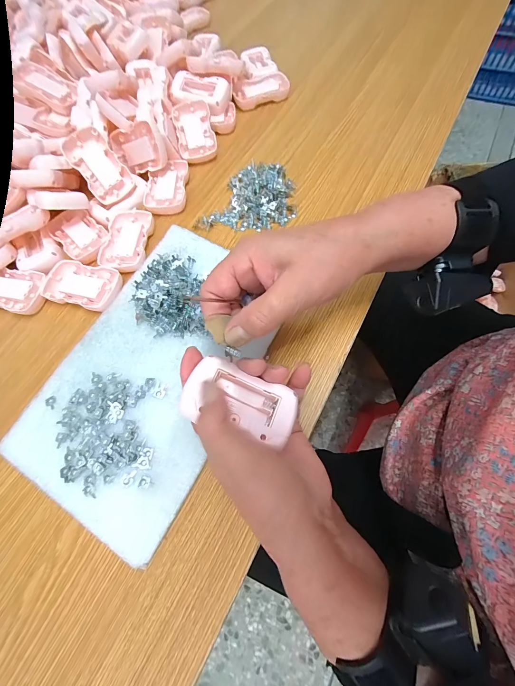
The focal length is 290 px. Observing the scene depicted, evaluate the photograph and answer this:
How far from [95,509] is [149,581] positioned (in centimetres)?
7.3

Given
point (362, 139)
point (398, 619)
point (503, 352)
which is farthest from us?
point (362, 139)

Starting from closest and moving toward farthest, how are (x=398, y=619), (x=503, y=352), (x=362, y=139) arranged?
(x=398, y=619) < (x=503, y=352) < (x=362, y=139)

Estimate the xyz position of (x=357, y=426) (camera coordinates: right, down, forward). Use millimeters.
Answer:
(321, 267, 927)

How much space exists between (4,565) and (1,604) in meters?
0.03

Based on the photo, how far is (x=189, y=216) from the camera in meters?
0.39

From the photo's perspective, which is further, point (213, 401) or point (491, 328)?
point (491, 328)

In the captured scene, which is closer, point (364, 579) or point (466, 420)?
point (364, 579)

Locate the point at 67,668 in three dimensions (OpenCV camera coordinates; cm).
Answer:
(-14.3, 24.5, 21.8)

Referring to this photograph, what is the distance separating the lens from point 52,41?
1.553 ft

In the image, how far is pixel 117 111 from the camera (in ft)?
1.25

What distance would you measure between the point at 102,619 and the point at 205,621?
8.1 cm

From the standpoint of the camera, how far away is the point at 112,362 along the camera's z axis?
11.92 inches

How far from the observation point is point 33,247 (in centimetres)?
38.2

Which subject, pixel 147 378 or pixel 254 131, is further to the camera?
pixel 254 131

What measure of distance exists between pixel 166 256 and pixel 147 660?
14.34 inches

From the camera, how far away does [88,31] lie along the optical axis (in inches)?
17.70

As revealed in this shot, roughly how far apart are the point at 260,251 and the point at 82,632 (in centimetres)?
31.8

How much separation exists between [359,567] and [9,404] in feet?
1.18

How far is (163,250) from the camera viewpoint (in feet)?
1.17

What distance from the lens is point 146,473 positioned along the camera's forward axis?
256 mm

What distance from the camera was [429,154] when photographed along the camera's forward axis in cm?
39.3

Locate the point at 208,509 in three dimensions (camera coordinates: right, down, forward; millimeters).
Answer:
(-42, 144, 249)
